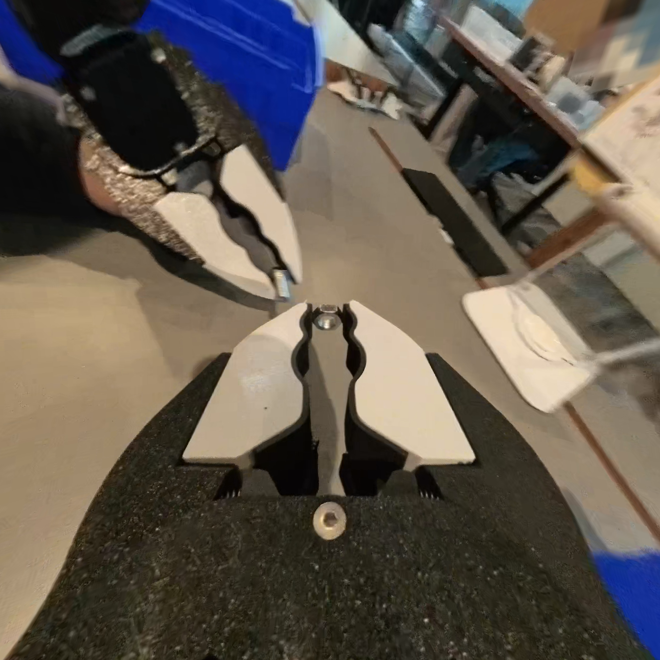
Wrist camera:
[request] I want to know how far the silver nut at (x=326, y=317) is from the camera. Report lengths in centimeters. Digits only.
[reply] 13.0
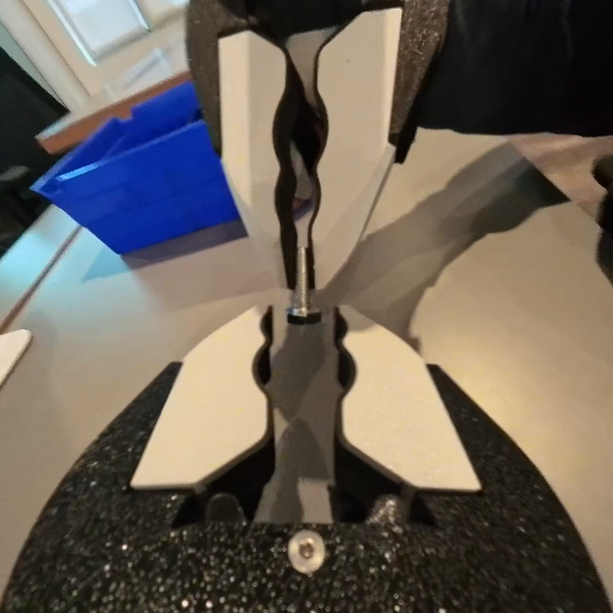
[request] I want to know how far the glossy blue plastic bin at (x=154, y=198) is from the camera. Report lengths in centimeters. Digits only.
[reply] 34.7
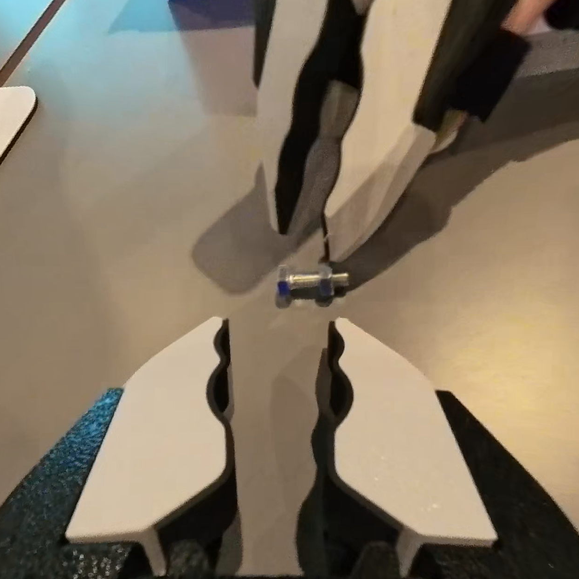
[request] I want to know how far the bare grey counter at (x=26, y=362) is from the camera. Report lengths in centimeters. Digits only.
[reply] 19.1
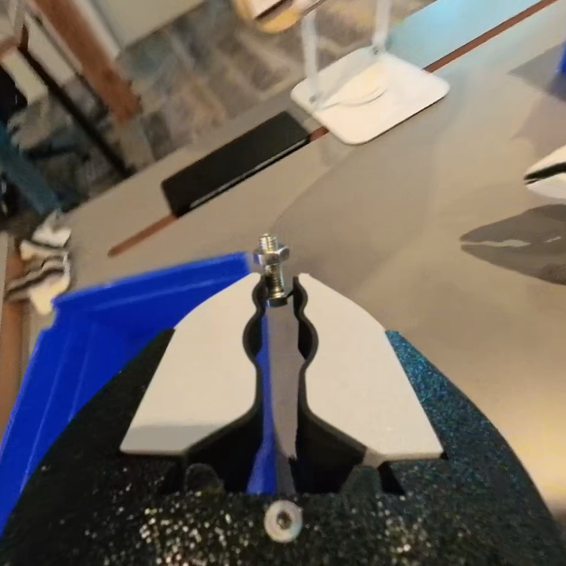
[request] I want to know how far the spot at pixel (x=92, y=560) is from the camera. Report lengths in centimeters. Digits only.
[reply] 4.3
